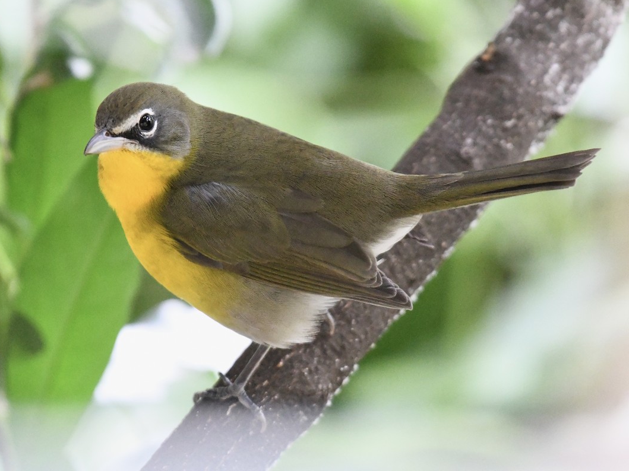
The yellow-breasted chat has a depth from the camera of 352 mm.
